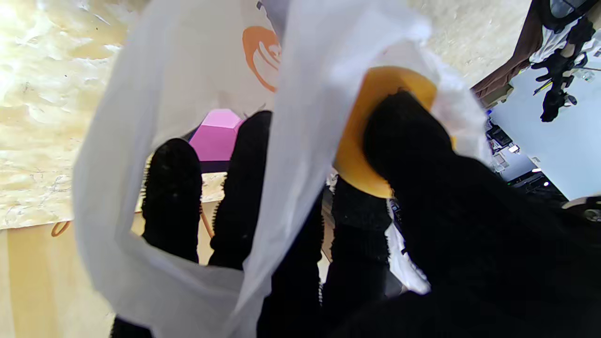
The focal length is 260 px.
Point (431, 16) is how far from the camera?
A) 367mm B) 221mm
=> A
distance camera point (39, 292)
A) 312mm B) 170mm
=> A
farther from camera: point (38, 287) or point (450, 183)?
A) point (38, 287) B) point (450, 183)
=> A
